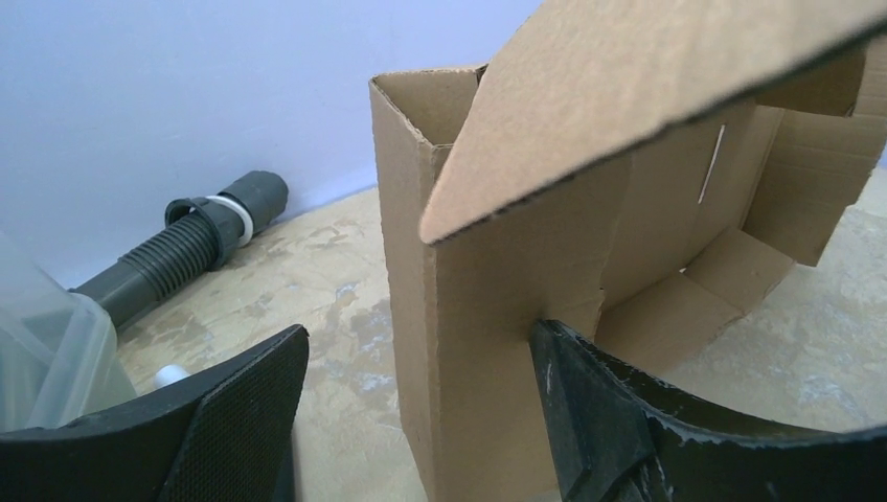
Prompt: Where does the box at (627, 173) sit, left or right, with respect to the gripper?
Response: right

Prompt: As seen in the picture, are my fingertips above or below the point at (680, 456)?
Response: above

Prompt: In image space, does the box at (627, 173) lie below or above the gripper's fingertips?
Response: above

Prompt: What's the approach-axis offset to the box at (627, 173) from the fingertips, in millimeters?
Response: 22 millimetres

